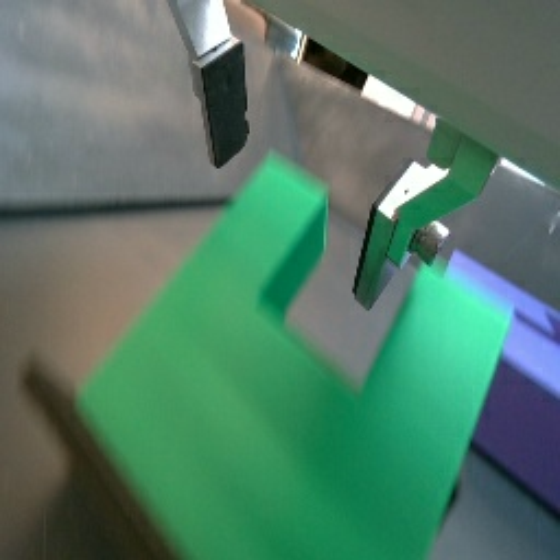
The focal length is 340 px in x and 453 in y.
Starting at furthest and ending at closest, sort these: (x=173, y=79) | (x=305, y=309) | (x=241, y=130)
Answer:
(x=173, y=79), (x=305, y=309), (x=241, y=130)

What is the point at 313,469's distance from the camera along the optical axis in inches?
3.64

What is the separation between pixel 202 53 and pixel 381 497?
133mm

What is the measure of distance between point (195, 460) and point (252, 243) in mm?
59

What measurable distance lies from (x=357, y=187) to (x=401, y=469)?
485mm

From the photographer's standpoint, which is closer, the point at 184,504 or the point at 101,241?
the point at 184,504

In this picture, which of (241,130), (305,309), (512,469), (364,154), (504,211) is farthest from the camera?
(364,154)

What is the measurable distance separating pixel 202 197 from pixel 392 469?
0.314 meters

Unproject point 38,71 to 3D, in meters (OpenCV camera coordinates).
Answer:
(-0.175, -0.116, 0.250)

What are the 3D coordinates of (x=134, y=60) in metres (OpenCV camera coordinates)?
(-0.136, -0.161, 0.330)

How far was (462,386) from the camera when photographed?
3.88 inches

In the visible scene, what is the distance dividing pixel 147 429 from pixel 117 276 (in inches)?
5.45

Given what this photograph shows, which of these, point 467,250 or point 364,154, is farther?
point 364,154

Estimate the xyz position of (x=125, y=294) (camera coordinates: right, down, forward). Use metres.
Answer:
(-0.091, 0.007, 0.209)

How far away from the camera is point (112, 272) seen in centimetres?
22.0

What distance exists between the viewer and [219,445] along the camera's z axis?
9.7 cm

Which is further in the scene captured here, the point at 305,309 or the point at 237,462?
the point at 305,309

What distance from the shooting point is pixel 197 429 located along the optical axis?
0.099 meters

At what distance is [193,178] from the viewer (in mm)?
360

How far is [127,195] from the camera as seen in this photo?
29.0cm

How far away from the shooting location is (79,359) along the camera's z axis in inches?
6.28

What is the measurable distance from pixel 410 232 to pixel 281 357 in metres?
0.049

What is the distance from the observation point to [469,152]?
3.17 inches
